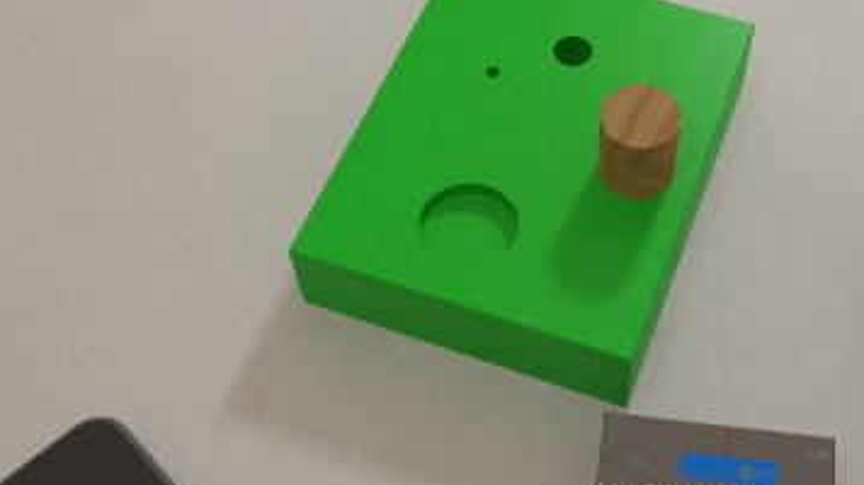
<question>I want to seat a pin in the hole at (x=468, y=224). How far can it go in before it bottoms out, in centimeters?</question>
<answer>0.6 cm</answer>
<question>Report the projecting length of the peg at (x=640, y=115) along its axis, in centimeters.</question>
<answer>2.6 cm</answer>
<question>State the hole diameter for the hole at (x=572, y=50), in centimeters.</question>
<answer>1.3 cm</answer>
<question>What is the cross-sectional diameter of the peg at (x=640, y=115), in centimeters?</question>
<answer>2.3 cm</answer>
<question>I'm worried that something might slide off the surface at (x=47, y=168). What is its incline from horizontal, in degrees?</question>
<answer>0 degrees</answer>
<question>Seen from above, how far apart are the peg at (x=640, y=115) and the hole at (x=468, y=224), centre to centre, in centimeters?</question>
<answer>5.3 cm</answer>
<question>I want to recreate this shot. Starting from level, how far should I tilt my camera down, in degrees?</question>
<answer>58 degrees</answer>
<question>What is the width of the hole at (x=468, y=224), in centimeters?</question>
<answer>2.9 cm</answer>
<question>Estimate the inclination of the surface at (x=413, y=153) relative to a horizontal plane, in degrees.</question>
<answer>0 degrees</answer>
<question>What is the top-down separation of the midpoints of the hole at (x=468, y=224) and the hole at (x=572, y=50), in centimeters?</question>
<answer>7.2 cm</answer>
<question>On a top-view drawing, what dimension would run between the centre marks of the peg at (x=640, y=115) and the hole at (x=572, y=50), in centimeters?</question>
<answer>4.9 cm</answer>
